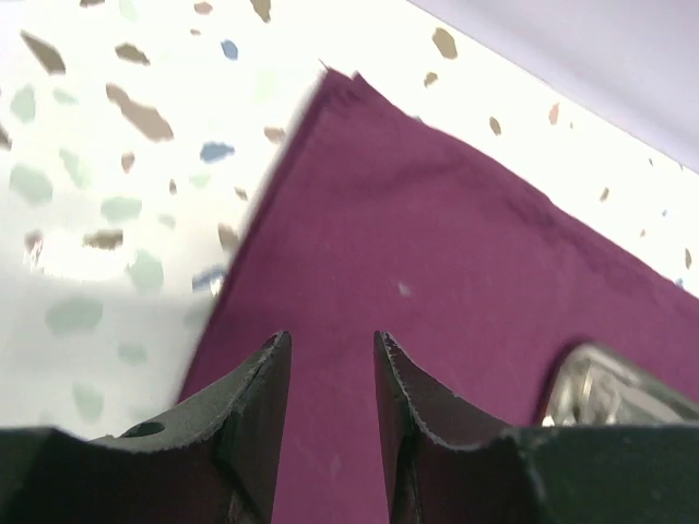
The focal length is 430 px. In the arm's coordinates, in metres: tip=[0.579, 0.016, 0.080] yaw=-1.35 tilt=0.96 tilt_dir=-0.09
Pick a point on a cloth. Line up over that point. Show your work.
Cloth: pixel (389, 226)
Spot straight below the gripper: (286, 322)
Gap right in the image ≈ 0.054 m
Gap up in the image ≈ 0.049 m
Image right, in the arm's axes = (cos(yaw), sin(yaw)) = (cos(-1.35), sin(-1.35)) = (0.219, -0.976)
Image up, in the arm's axes = (-sin(yaw), cos(yaw)) = (0.976, 0.219)
Move = gap right × image right + gap up × image up = 0.054 × (0.219, -0.976) + 0.049 × (0.976, 0.219) = (0.060, -0.042) m
Goal = tip + move = (0.579, 0.016) + (0.060, -0.042) = (0.639, -0.026) m
Length of the move = √(0.060² + (-0.042)²) = 0.073 m
Lined up to begin with (within 0.02 m)? 0.073 ≥ 0.02, so no
